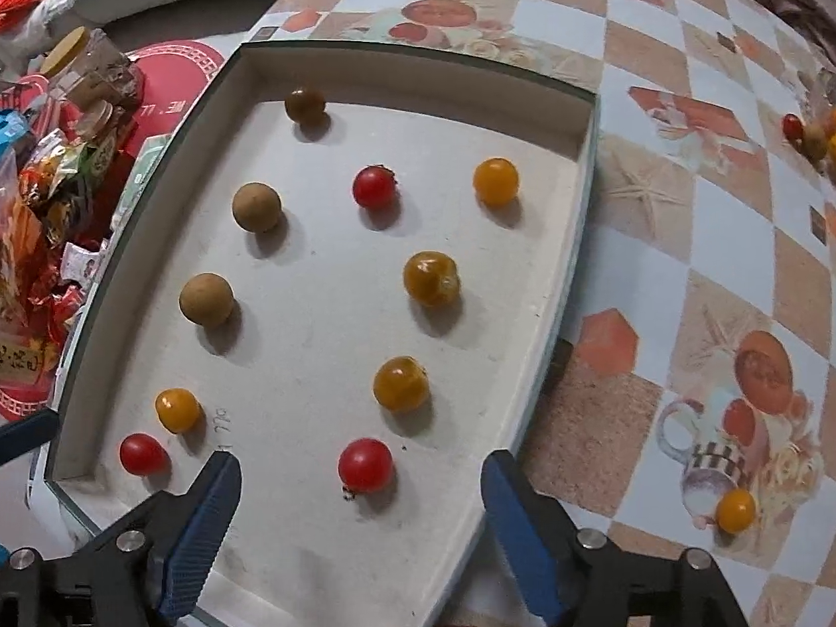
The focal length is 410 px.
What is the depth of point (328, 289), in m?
0.186
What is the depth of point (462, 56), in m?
0.160
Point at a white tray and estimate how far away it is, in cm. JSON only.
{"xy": [330, 586], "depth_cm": 16.4}
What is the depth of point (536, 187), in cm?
17.4
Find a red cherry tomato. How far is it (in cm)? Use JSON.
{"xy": [363, 467], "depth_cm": 15.4}
